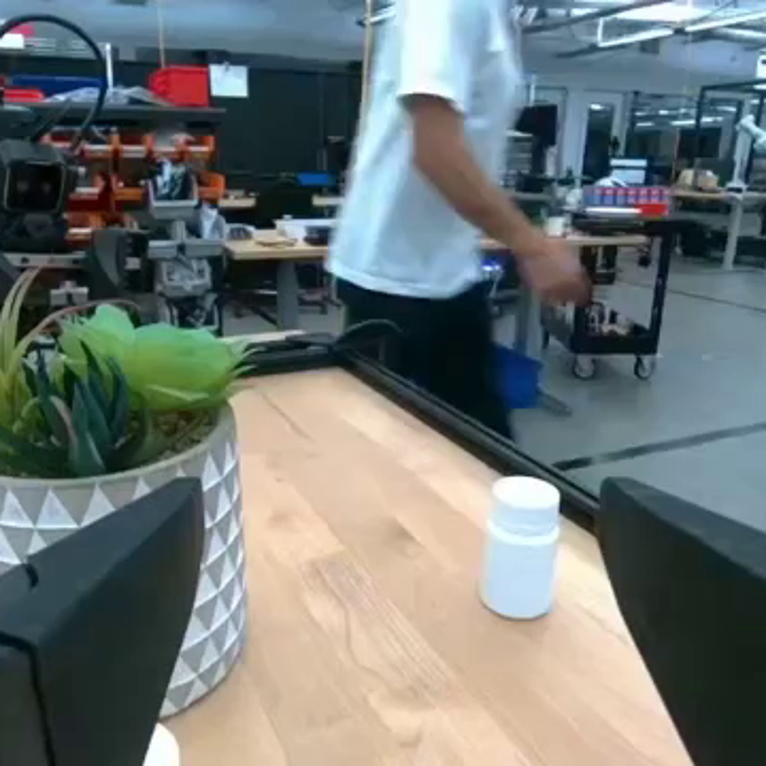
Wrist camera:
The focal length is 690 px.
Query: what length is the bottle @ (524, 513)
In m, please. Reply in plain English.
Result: It measures roughly 0.08m.
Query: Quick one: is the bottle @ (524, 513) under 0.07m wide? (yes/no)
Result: yes
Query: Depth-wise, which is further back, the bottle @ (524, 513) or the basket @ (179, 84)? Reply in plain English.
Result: The basket is the farther one.
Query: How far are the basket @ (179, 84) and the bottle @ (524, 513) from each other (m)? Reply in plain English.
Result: ~2.23m
